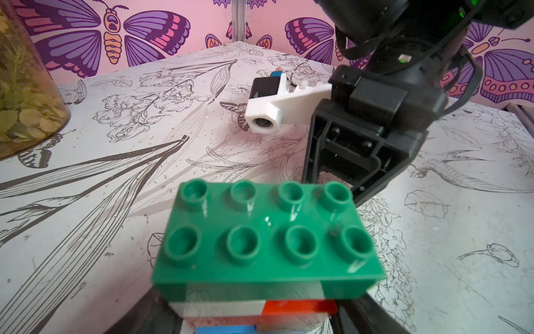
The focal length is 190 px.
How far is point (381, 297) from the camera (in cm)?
13.3
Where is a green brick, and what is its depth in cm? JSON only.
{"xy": [293, 217], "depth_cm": 6.1}
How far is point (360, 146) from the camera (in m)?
0.124
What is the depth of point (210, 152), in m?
0.229
